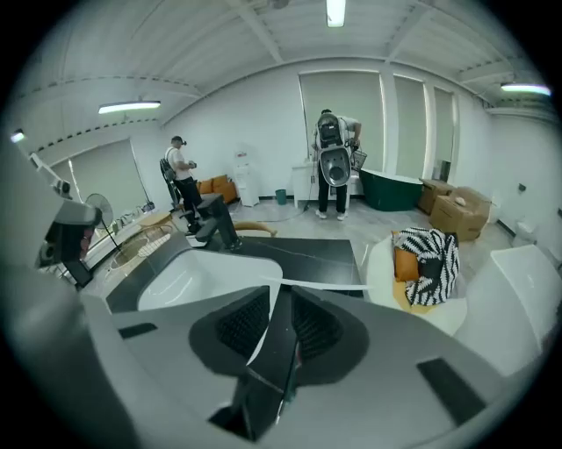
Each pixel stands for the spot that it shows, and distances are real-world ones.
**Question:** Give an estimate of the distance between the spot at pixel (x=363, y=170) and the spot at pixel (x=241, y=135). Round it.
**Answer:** 246 centimeters

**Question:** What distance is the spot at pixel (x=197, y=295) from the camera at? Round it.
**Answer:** 39 centimeters

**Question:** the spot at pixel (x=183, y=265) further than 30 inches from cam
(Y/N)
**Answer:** N

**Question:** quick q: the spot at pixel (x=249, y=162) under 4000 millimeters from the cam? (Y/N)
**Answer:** Y

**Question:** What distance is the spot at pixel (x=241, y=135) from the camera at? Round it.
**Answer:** 242 centimeters

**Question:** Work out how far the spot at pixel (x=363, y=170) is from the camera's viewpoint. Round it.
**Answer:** 188 centimeters

